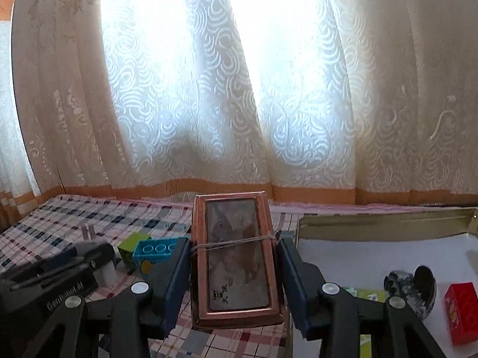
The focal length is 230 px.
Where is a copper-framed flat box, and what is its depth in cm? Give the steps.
Location: (236, 263)
Endpoints: (193, 263), (273, 258)
Apparent size = √((273 - 193)² + (263 - 258)²) = 80 px
True size ≈ 3.7 cm
Depth = focal length · true size / apparent size = 230 · 3.7 / 80 = 10.6 cm
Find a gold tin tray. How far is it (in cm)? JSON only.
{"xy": [375, 222], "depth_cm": 24.5}
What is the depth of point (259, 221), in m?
0.117
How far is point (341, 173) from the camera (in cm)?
34.1
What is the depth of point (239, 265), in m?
0.102
